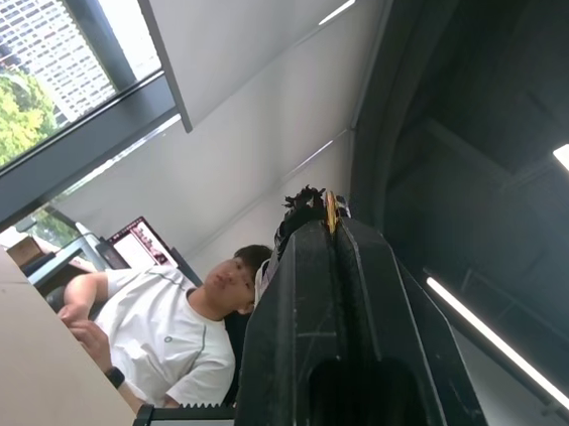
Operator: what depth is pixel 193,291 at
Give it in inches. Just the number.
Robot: 41
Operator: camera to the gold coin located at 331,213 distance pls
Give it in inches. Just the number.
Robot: 4
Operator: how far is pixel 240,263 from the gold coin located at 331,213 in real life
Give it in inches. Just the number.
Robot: 36
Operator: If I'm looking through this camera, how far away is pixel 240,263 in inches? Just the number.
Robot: 40
